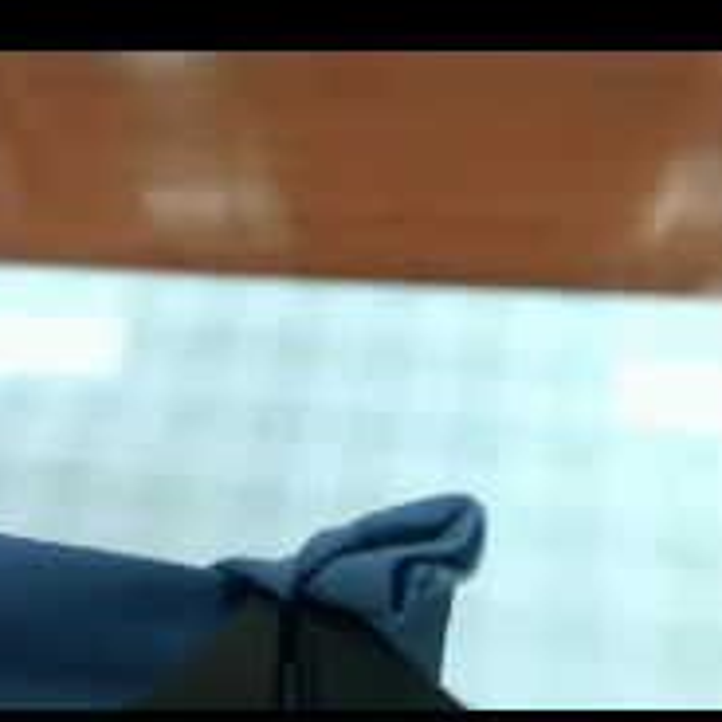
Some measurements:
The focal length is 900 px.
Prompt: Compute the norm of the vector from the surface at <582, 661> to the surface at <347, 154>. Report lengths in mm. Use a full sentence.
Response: A string stretched from the surface at <582, 661> to the surface at <347, 154> would measure 429 mm.

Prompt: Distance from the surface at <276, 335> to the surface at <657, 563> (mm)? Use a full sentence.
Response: The surface at <657, 563> and the surface at <276, 335> sit about 354 mm from each other.

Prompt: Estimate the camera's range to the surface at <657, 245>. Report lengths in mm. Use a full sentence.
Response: The surface at <657, 245> appears at a camera distance of 778 mm.

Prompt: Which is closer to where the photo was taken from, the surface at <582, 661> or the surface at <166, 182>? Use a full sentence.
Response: Of the two, the surface at <582, 661> and the surface at <166, 182>, the one nearest the camera is the surface at <582, 661>.

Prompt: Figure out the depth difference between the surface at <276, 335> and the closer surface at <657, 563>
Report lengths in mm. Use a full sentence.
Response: With the surface at <657, 563> set to zero depth, the surface at <276, 335> sits at 148 mm.

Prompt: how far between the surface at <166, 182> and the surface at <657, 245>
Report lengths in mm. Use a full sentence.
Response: Going straight from the surface at <166, 182> to the surface at <657, 245> covers 420 mm.

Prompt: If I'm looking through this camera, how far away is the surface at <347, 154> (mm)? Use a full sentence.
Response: Along the camera's viewing axis, the surface at <347, 154> is 752 mm out.

